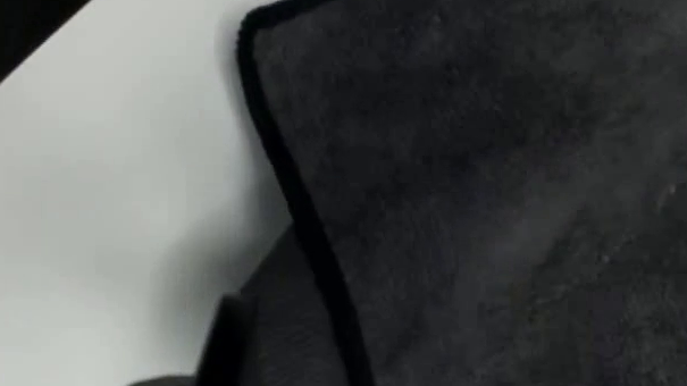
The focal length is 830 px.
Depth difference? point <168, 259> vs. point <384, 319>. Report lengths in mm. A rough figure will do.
35 millimeters
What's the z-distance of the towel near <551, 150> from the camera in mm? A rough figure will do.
241 millimeters
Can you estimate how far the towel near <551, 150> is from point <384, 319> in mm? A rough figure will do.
69 millimeters
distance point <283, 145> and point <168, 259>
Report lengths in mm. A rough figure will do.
52 millimeters
